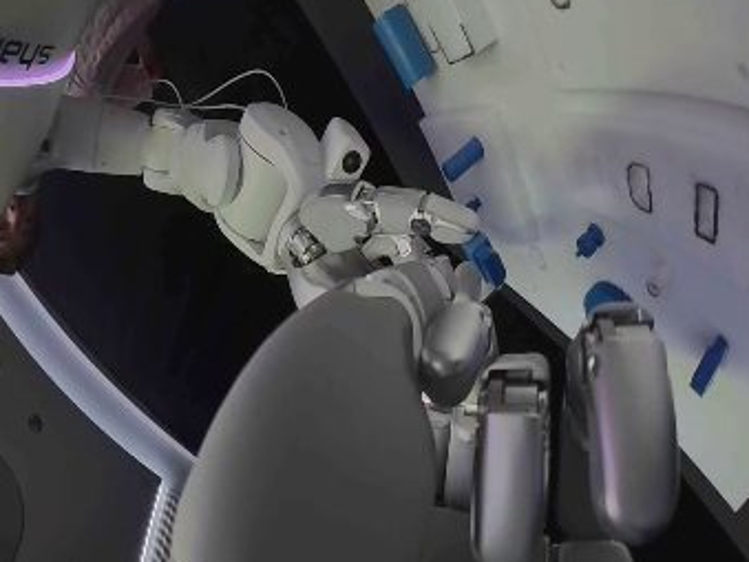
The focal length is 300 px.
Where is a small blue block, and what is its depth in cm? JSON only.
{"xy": [396, 29], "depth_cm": 21.4}
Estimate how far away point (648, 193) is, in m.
0.111
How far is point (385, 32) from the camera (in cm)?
21.5
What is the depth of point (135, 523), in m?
1.020
